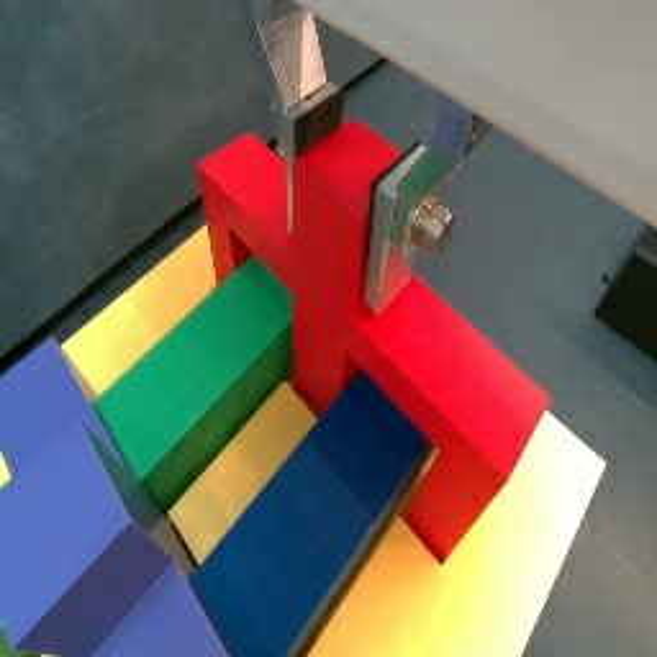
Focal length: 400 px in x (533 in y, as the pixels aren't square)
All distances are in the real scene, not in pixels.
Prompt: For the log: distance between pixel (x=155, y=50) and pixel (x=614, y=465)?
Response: around 381 millimetres

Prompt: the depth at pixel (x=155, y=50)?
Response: around 306 millimetres

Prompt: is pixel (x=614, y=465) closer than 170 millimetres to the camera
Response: no

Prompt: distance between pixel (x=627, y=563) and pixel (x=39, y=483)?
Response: around 268 millimetres

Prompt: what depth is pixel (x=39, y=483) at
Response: around 105 millimetres

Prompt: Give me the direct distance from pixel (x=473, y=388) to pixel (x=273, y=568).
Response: around 81 millimetres

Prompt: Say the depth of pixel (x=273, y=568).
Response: around 137 millimetres

